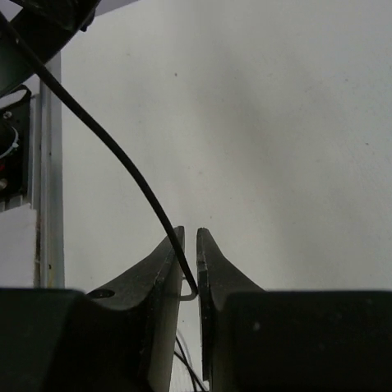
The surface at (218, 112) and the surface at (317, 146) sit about 15 cm from each other.
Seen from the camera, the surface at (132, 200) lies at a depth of 44 cm.
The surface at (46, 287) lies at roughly 41 cm from the camera.
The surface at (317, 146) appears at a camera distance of 41 cm.
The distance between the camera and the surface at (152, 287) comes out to 8 cm.
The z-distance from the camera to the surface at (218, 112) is 47 cm.
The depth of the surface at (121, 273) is 38 cm.
